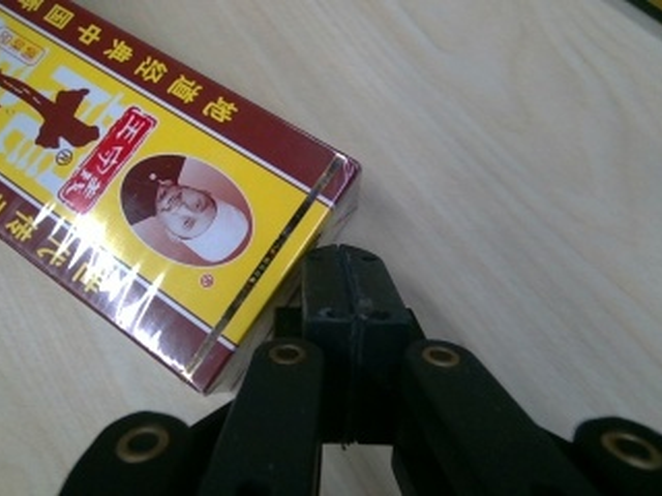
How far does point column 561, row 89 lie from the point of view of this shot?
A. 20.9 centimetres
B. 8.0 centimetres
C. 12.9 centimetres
C. 12.9 centimetres
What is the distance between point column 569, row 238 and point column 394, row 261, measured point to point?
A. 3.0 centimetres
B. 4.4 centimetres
B. 4.4 centimetres
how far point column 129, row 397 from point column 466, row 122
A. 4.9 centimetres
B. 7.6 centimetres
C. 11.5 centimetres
C. 11.5 centimetres
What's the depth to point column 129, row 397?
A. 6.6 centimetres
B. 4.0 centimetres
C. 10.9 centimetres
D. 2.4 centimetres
C. 10.9 centimetres
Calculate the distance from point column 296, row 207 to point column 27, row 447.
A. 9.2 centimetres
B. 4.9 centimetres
A. 9.2 centimetres
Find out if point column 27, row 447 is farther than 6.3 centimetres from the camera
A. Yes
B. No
A. Yes
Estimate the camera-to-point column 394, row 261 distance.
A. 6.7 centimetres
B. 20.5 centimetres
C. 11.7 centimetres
C. 11.7 centimetres
